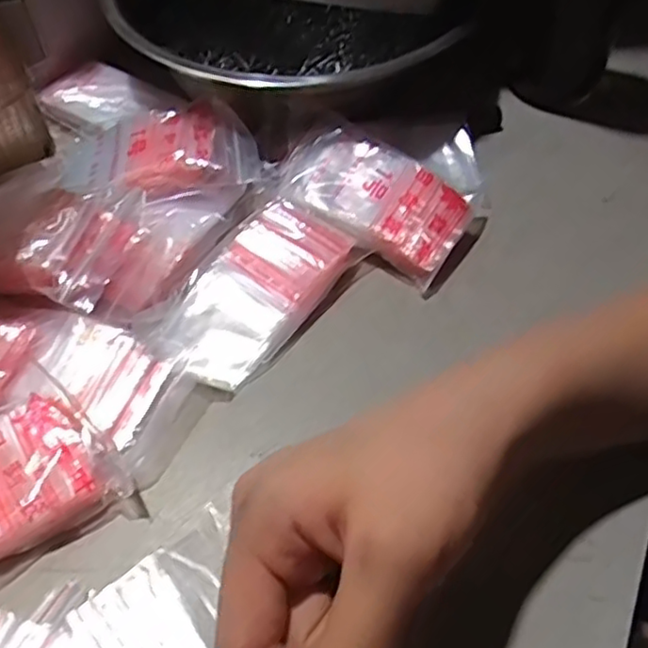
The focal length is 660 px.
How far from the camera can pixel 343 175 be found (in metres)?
0.38

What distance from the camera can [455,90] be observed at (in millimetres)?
474

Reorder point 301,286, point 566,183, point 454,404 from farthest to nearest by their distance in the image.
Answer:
1. point 566,183
2. point 301,286
3. point 454,404

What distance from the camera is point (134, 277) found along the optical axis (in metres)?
0.35

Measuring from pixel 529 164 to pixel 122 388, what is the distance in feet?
1.03

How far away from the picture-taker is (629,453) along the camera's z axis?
0.958ft

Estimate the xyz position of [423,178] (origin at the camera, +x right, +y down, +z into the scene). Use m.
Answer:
(0.057, -0.084, 0.384)

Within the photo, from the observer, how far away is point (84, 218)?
340mm

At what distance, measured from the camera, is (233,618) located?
7.91 inches

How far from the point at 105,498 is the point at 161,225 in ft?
0.49

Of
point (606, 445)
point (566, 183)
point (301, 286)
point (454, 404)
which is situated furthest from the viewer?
point (566, 183)

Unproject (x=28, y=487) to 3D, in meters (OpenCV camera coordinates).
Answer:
(-0.124, 0.069, 0.277)

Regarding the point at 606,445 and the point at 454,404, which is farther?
the point at 606,445

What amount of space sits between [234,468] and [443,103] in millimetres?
316

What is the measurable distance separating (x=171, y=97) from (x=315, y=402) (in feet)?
0.86

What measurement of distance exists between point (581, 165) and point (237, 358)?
27.8 centimetres

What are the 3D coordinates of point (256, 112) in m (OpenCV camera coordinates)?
(-0.044, -0.138, 0.431)

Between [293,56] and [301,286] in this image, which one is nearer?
[301,286]

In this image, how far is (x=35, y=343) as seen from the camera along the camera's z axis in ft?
1.06

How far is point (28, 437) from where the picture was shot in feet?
0.94

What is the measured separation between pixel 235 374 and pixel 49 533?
4.32 inches

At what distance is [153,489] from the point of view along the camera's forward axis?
0.993 ft

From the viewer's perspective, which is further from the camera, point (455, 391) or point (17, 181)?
point (17, 181)
